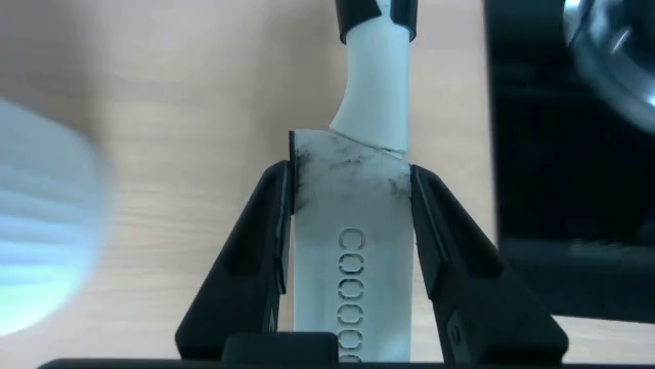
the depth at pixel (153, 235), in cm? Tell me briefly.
In camera coordinates, pixel (153, 235) has a depth of 28.8 centimetres.

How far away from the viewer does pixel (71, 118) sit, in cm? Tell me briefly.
Pixel (71, 118) has a depth from the camera of 32.0 centimetres.

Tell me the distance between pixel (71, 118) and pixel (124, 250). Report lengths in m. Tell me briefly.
The distance separating pixel (71, 118) and pixel (124, 250) is roughly 0.146 metres.

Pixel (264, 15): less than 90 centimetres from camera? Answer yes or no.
Yes

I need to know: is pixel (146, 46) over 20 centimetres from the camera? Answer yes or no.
Yes

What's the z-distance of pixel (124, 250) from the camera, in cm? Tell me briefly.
In this image, the depth of pixel (124, 250) is roughly 28.3 centimetres.

